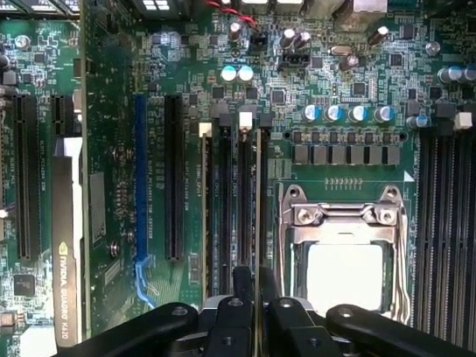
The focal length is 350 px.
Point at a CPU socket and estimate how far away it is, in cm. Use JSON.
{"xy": [346, 260], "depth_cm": 19.2}
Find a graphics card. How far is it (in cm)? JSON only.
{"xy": [66, 248], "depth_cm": 12.5}
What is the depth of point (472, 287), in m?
0.197
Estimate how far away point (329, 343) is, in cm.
8.2
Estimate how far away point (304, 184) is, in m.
0.195
